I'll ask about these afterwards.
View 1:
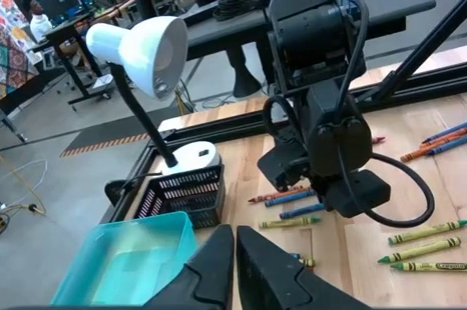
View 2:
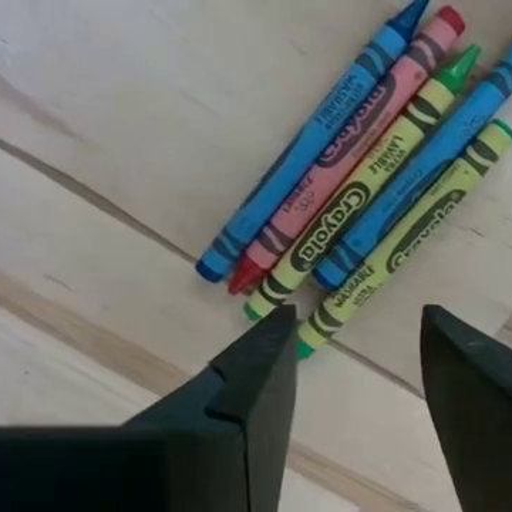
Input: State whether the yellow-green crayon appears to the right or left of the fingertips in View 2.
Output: Right.
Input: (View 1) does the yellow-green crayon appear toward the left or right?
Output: Right.
